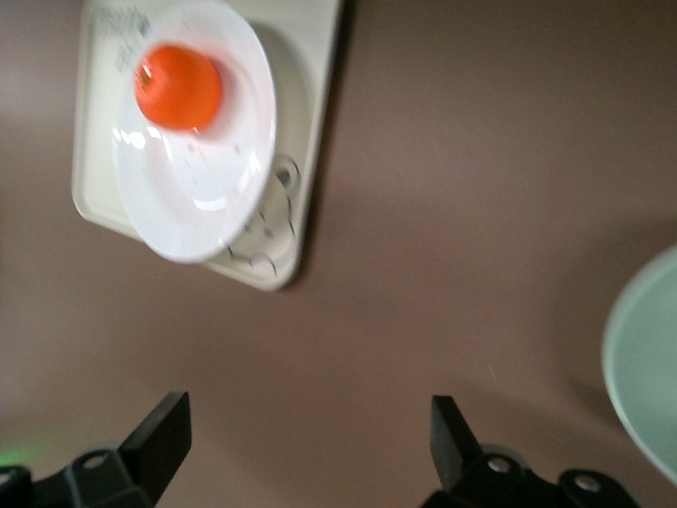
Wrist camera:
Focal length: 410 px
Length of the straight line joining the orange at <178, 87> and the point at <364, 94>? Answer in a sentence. That's roughly 15.9 centimeters.
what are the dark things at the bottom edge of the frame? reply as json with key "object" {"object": "gripper fingers"}
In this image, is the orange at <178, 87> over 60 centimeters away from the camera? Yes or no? no
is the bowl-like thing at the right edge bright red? No, it's pale green.
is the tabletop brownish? Yes, it's brownish.
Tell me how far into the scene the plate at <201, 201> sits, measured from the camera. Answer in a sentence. It's about 40.4 centimeters away.
